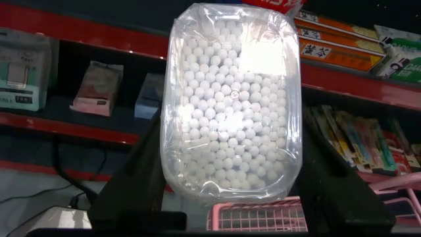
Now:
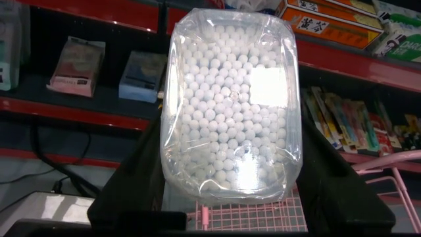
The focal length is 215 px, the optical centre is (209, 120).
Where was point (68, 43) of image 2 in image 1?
[90, 66]
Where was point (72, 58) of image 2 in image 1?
[93, 81]
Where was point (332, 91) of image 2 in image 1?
[343, 109]
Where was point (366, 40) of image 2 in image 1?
[370, 63]
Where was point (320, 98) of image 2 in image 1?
[330, 116]
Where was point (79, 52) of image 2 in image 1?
[100, 75]
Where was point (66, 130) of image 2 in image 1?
[83, 147]
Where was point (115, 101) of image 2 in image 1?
[130, 120]
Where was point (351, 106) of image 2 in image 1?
[364, 124]
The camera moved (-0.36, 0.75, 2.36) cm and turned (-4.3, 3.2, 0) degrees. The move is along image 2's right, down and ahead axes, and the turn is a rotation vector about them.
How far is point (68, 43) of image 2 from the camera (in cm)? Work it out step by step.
Match in image 1: (90, 66)
Lens distortion: small
With the camera's turn undone = (90, 66) rotated by (4.3, -3.2, 0) degrees = (71, 46)
Shift in x = 71 − 68 = 3 px, too small to triangulate
Estimated depth ≈ 70.4 cm
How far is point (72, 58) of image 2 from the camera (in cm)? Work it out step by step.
Match in image 1: (93, 81)
Lens distortion: small
With the camera's turn undone = (93, 81) rotated by (4.3, -3.2, 0) degrees = (75, 62)
Shift in y = 62 − 58 = 4 px, too small to triangulate
Estimated depth ≈ 69.1 cm
